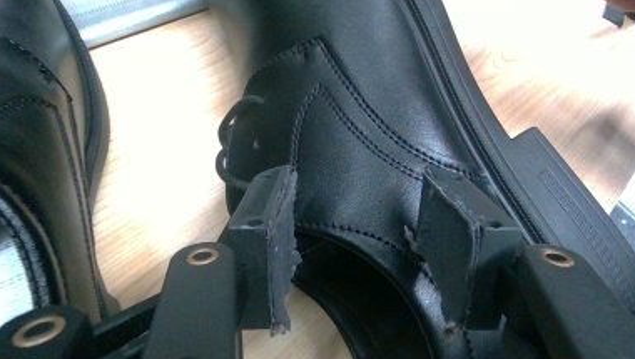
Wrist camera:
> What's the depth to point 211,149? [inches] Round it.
Around 8 in.
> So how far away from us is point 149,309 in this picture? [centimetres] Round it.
Around 7 cm.
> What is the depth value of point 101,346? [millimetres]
Around 63 mm.
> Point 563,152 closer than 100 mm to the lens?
No.
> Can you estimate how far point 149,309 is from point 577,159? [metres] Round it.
Around 0.28 m.
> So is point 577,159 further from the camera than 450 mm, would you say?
No.
